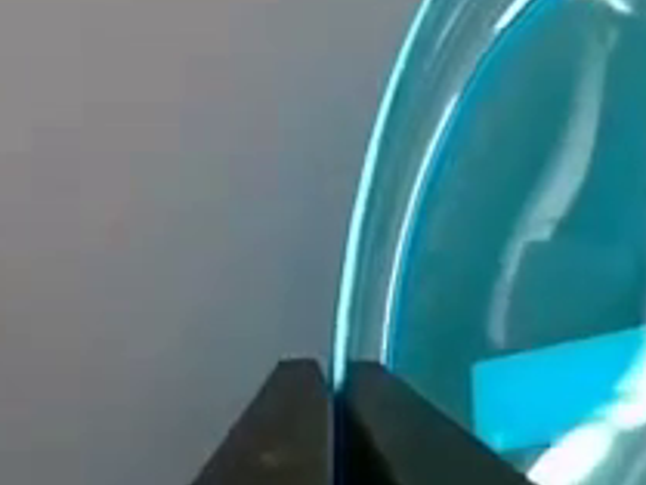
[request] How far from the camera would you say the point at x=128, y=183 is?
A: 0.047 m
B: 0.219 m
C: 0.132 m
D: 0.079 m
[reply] C
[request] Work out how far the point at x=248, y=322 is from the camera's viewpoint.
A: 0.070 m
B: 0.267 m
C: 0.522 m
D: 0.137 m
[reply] D
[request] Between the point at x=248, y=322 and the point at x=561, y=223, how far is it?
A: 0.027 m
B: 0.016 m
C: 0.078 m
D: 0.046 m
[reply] D
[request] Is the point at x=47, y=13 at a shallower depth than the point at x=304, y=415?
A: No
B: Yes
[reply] A
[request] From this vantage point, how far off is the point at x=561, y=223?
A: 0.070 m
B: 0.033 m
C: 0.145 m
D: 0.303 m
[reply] C
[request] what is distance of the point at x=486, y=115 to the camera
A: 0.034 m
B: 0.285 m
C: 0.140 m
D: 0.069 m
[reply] C
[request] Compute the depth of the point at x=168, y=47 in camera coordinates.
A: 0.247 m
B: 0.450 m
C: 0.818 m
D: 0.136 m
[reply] D
